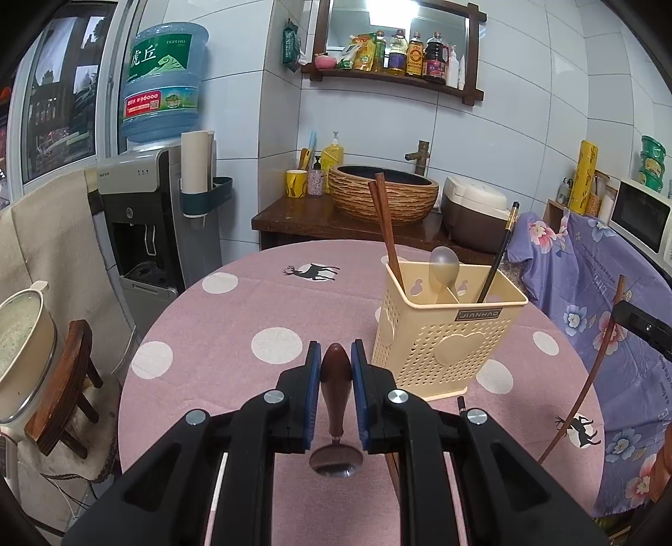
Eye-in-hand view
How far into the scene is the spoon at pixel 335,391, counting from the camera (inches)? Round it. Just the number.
5
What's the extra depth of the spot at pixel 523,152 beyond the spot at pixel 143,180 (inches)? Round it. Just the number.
15
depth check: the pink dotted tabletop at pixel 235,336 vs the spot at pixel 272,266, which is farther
spot at pixel 272,266
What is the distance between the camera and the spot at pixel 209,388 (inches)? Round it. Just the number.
10
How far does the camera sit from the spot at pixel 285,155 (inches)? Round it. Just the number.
36
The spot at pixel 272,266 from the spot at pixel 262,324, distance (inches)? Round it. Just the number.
7
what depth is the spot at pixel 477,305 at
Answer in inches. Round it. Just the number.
7
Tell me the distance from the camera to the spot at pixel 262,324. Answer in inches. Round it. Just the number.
14
